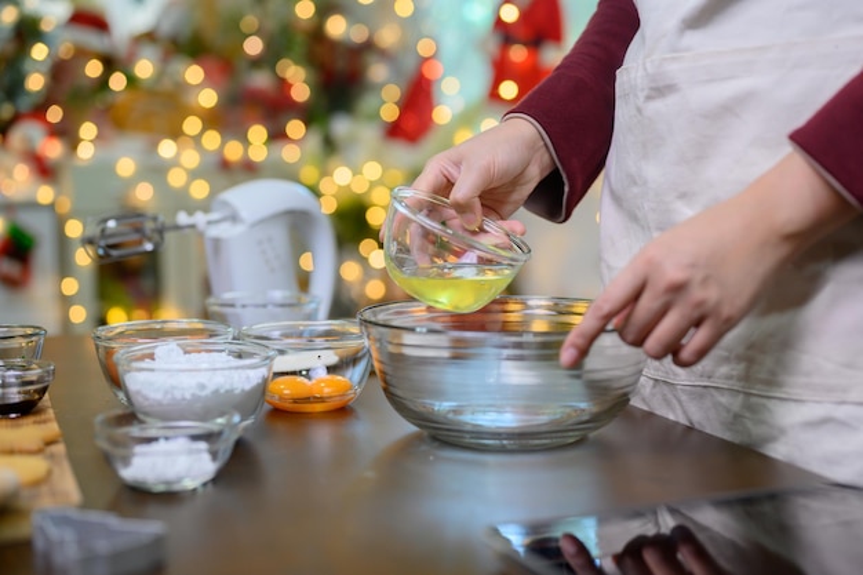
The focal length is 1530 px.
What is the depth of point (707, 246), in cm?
111.6
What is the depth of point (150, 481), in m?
1.071
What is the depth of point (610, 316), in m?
1.127
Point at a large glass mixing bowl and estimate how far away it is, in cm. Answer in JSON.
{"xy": [499, 371], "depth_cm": 117.4}
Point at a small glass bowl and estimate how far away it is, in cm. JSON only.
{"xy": [195, 378], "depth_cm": 117.9}
